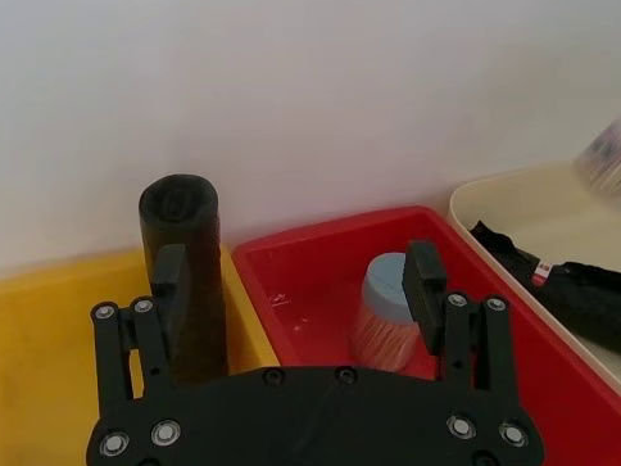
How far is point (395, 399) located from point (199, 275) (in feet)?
0.620

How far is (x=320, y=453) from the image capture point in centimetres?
10.3

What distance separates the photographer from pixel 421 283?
164mm

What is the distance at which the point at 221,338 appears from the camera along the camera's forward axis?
335 mm

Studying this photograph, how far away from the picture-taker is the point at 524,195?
0.538 metres

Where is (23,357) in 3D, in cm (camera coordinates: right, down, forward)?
(-21.6, 9.4, 37.0)

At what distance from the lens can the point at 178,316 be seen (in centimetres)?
16.1

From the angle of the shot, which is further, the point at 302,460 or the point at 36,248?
the point at 36,248

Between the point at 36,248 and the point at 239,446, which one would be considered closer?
the point at 239,446

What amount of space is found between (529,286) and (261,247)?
0.258 metres

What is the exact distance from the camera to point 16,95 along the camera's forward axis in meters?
0.277

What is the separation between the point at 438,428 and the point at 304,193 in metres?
0.317

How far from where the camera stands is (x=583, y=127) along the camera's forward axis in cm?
52.3

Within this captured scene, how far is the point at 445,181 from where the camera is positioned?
48.4 centimetres

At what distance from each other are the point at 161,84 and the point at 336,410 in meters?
0.254

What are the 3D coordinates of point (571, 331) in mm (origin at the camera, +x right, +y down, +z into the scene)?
(239, 90, 479)

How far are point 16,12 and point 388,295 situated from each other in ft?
0.923

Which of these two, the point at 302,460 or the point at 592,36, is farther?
the point at 592,36

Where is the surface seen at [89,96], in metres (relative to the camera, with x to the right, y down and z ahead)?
(-0.134, -0.082, 0.295)

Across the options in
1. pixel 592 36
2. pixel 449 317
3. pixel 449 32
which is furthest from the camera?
pixel 592 36

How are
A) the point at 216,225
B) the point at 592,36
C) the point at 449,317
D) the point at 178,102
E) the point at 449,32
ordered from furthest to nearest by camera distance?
the point at 592,36, the point at 449,32, the point at 178,102, the point at 216,225, the point at 449,317

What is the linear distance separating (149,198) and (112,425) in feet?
0.593

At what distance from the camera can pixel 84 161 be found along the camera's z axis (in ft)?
1.052
